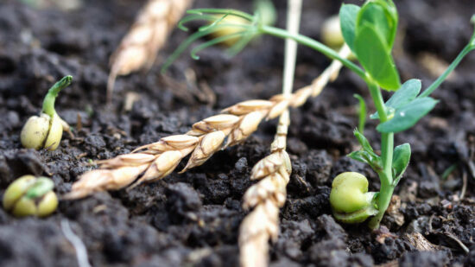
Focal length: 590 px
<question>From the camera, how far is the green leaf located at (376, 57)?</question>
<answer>Its depth is about 10.0 cm.</answer>
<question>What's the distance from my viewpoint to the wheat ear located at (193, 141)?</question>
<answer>It's about 11.6 cm away.</answer>
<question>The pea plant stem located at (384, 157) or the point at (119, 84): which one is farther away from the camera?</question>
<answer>I'd go with the point at (119, 84).</answer>
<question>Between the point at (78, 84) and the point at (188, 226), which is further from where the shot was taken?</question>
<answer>I'd go with the point at (78, 84).</answer>
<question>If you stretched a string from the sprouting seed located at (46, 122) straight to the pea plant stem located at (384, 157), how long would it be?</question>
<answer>About 6.7 cm.</answer>
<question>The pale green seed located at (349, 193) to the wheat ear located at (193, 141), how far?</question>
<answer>It comes to 3.2 cm.</answer>
